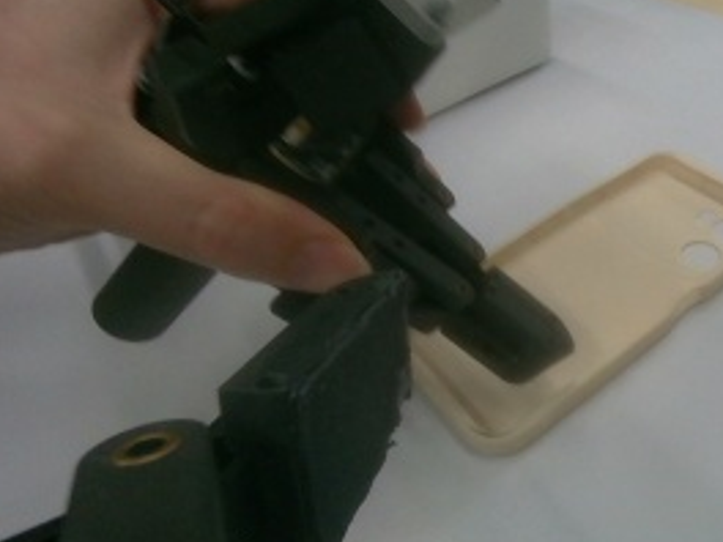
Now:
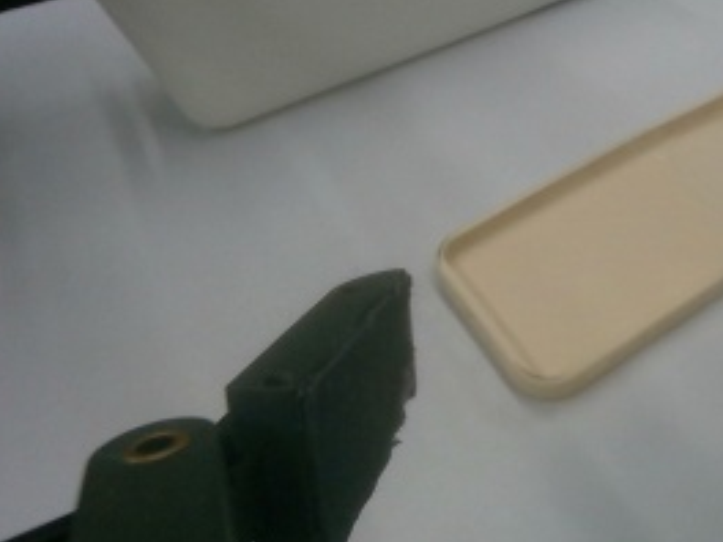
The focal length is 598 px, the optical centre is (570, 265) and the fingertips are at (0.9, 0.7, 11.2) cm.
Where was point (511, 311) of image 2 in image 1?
[462, 376]
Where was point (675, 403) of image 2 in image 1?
[621, 446]
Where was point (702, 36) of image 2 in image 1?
[628, 107]
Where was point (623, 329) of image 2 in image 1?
[568, 383]
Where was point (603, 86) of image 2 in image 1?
[540, 159]
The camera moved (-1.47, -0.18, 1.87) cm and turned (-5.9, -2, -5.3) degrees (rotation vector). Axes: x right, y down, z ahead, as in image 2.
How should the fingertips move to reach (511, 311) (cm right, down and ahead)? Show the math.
Match in image 1: (462, 376)
Lens distortion: small
Without the rotation = (462, 376) rotated by (5.9, 2, 5.3) degrees = (478, 304)
Shift in x = 478 - 511 = -33 px
Pixels from centre = 478 - 570 = -92 px
Depth = (focal length · move right - pixels from centre · move ahead) / shift = (598 · (-1.47) - (-92) · 1.87) / (-33) = (-879.06 - (-172.04)) / (-33) = -707.02 / (-33) = 21.4 cm
Right of the camera = (x - centre x) · depth / focal length = (511 - 570) · 21.4 / 598 = -2.1 cm
Down from the camera = (y - centre y) · depth / focal length = (311 - 265) · 21.4 / 598 = 1.6 cm
Offset = (right, down, depth) - fingertips = (-2.1, 1.6, 21.4) - (0.9, 0.7, 11.2) = (-3.0, 0.9, 10.2) cm
Would the fingertips close on that exact spot? no
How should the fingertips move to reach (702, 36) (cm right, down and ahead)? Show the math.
Match in image 1: (628, 107)
Lens distortion: small
Without the rotation = (628, 107) rotated by (5.9, 2, 5.3) degrees = (669, 46)
Shift in x = 669 - 702 = -33 px
Pixels from centre = 669 - 570 = 99 px
Depth = (focal length · move right - pixels from centre · move ahead) / shift = (598 · (-1.47) - 99 · 1.87) / (-33) = (-879.06 - 185.13) / (-33) = -1064.19 / (-33) = 32.2 cm
Right of the camera = (x - centre x) · depth / focal length = (702 - 570) · 32.2 / 598 = 7.1 cm
Down from the camera = (y - centre y) · depth / focal length = (36 - 265) · 32.2 / 598 = -12.3 cm
Offset = (right, down, depth) - fingertips = (7.1, -12.3, 32.2) - (0.9, 0.7, 11.2) = (6.2, -13.0, 21.0) cm
Would the fingertips close on that exact spot? no
